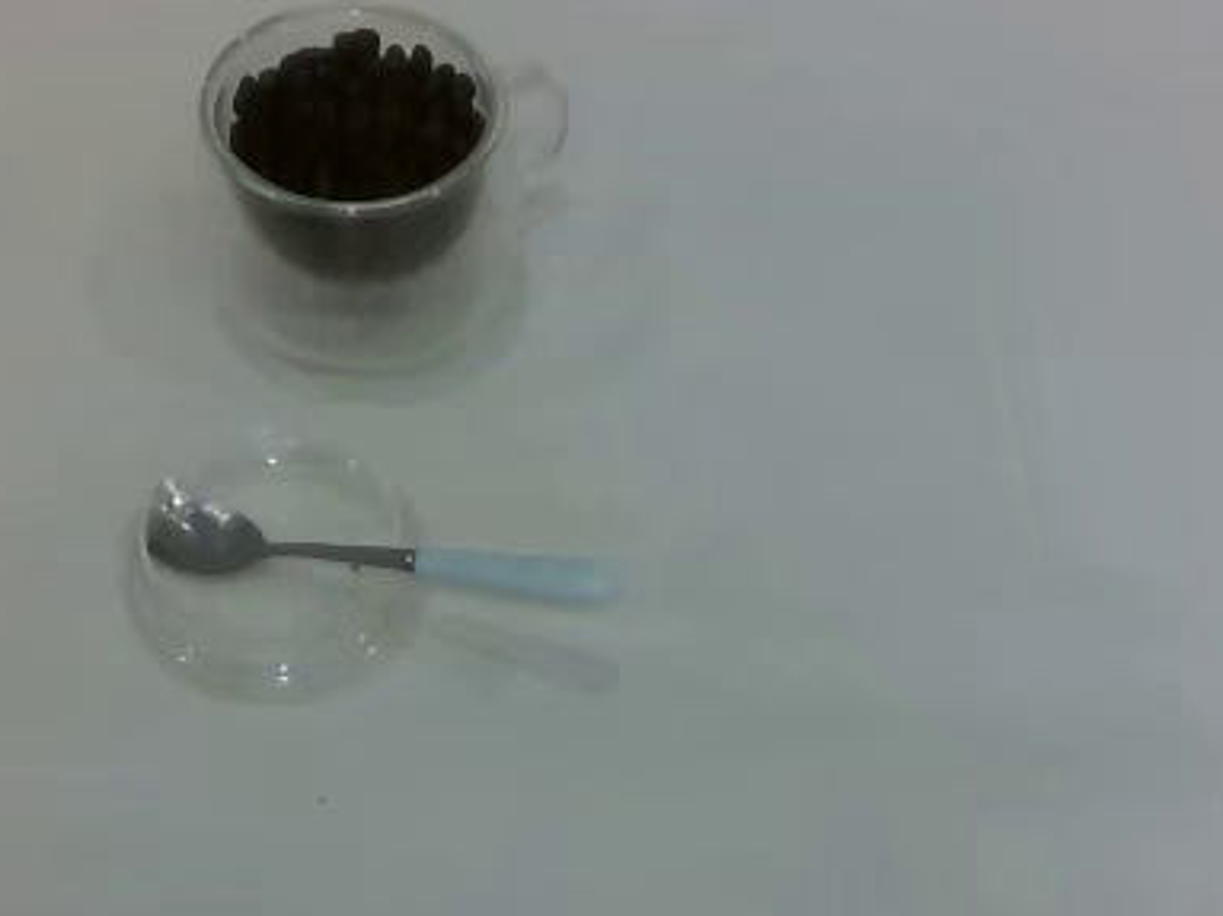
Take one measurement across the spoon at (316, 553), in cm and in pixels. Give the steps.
True span ~ 13.2 cm
Opposite edges: (146, 522), (596, 605)
Apparent span = sqrt((596 - 146)**2 + (605 - 522)**2) = 458 px
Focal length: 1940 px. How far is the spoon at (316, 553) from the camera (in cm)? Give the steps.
Depth = focal length * true span / apparent span = 1940 * 13.2 / 458 = 55.9 cm
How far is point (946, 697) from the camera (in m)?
0.546
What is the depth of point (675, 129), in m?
0.664
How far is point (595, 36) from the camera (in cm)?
68.7
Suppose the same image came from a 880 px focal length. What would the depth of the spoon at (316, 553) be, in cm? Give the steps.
Depth = focal length * true span / apparent span = 880 * 13.2 / 458 = 25.4 cm
